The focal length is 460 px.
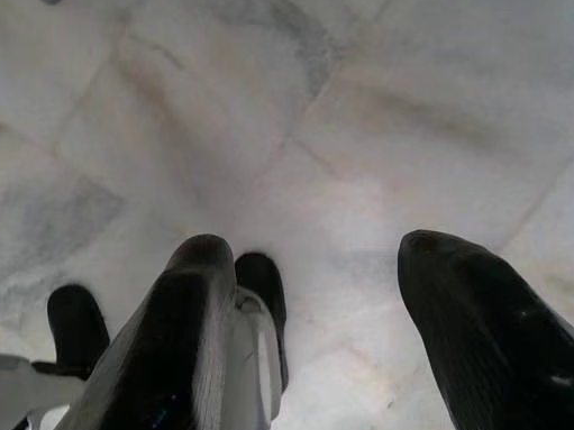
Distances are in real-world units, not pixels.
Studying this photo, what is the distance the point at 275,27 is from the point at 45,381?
1.690 ft

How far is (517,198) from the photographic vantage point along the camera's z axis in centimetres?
62.2

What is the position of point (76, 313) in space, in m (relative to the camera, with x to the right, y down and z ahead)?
(-0.287, 0.135, 0.608)

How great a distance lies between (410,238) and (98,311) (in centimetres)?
61.1

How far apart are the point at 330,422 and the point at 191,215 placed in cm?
34.3

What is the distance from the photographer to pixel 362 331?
62.3 centimetres

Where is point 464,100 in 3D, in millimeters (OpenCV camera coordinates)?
(238, -154, 623)

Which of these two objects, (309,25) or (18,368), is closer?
(18,368)

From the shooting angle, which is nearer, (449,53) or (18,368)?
(18,368)

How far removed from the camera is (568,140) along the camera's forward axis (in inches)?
24.46

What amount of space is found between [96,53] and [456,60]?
0.50 metres

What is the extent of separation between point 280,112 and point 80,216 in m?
0.32

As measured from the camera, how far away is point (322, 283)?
62.5cm

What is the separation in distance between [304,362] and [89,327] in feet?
0.97

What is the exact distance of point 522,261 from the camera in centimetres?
62.2

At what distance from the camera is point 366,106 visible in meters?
0.63

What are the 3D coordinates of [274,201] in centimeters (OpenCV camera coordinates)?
(-1.8, -1.8, 62.7)

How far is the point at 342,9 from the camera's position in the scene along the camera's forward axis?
0.63 meters

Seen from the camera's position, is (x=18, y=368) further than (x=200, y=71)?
No

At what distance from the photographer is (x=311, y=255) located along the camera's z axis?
62.6cm

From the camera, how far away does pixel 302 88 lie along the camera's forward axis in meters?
0.63
